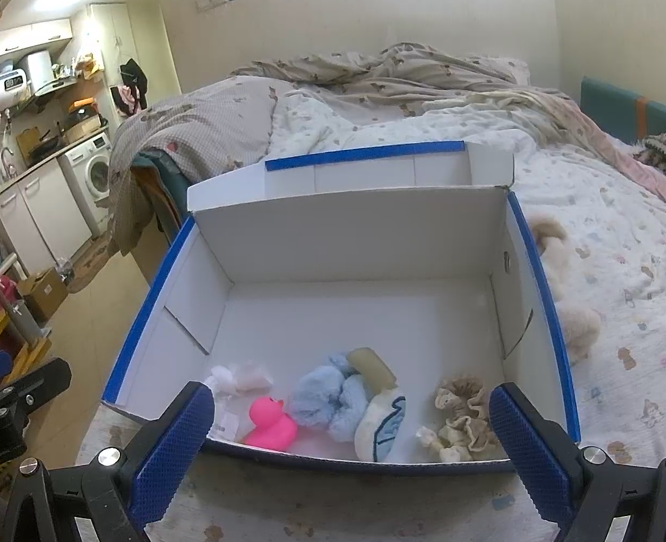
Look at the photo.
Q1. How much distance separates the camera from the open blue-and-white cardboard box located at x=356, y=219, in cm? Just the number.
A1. 32.7

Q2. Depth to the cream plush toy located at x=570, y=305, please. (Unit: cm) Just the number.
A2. 26.9

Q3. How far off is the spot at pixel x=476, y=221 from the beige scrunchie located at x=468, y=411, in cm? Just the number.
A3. 17.9

